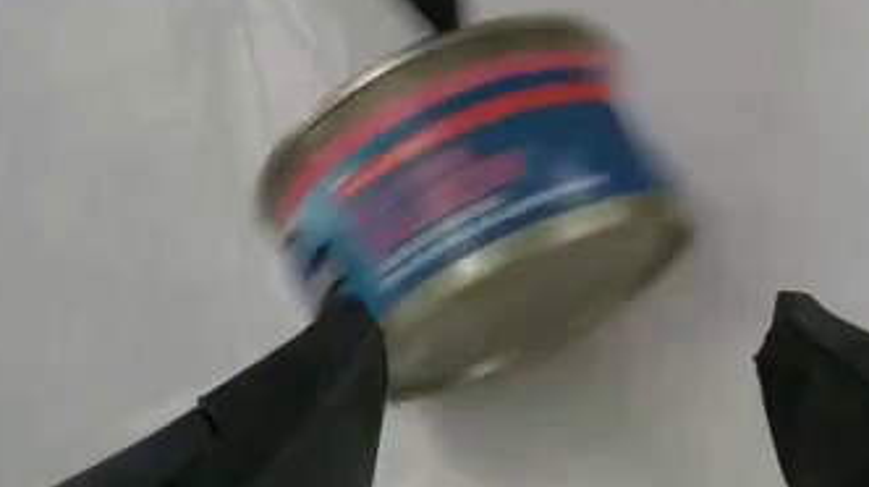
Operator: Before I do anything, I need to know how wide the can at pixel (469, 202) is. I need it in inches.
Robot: 2.7 inches
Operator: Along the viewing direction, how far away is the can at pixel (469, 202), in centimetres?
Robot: 14.7 centimetres
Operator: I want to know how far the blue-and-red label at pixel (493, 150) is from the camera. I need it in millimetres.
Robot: 150 millimetres
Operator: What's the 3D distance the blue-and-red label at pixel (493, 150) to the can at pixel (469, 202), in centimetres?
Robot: 1.0 centimetres
